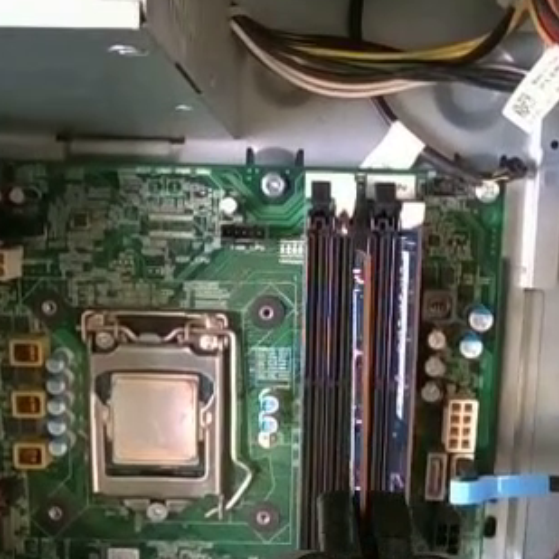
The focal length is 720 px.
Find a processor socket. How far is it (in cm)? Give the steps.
Pixel: (163, 366)
Opposite edges: (159, 312), (159, 500)
Span in the image = 500 − 312 = 188 px
True span ≈ 6.7 cm
Depth = focal length × true span ÷ span in the image = 720 × 6.7 ÷ 188 = 25.7 cm
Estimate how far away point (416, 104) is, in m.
0.247
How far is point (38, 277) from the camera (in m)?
0.245
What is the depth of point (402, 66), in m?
0.234
